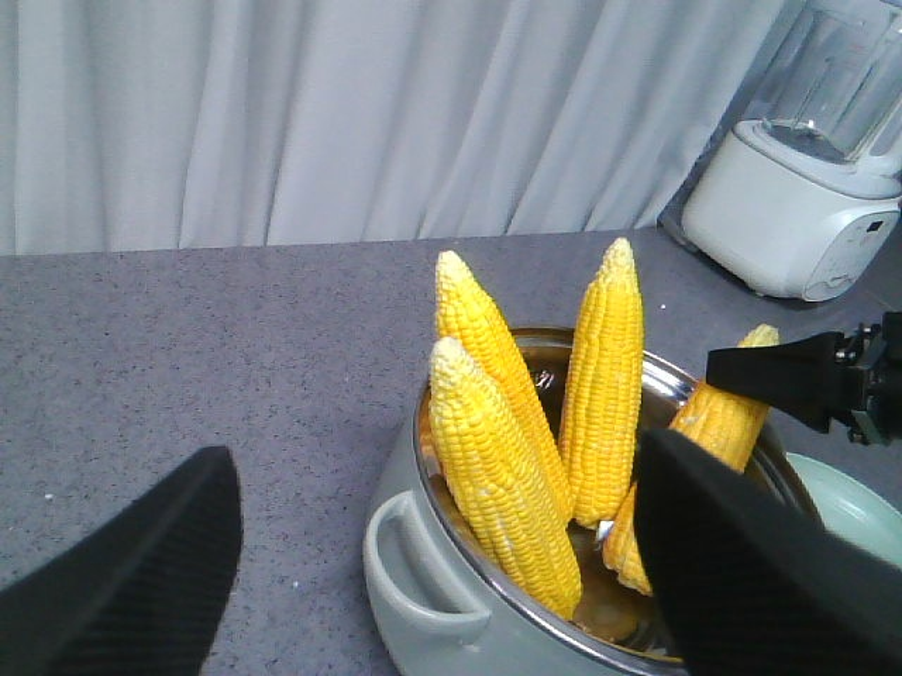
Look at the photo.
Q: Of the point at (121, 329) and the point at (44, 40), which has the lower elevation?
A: the point at (121, 329)
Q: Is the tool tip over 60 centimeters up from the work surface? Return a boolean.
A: false
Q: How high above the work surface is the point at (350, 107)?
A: about 15.4 centimeters
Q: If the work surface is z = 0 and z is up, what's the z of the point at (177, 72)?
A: about 16.9 centimeters
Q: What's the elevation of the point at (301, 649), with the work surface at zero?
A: about 0.0 centimeters
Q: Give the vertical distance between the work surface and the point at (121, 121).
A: about 12.0 centimeters
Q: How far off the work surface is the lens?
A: about 40.0 centimeters
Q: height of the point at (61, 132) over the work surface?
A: about 12.0 centimeters
